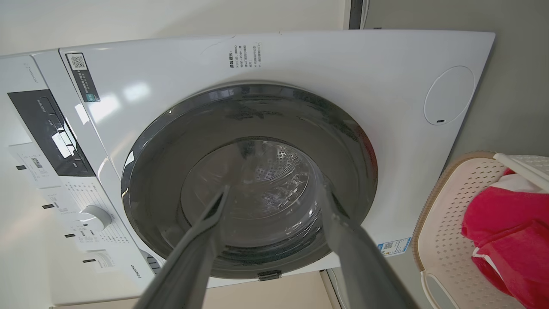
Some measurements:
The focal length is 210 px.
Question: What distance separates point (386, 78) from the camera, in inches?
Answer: 11.4 inches.

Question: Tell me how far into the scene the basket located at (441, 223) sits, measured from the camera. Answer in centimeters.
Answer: 32.6 centimeters.

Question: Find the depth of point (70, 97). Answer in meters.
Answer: 0.257 meters.

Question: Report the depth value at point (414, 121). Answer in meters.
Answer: 0.337 meters.

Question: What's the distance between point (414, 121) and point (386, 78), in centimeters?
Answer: 10.0 centimeters.

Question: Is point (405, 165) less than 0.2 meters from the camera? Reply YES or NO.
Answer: NO.

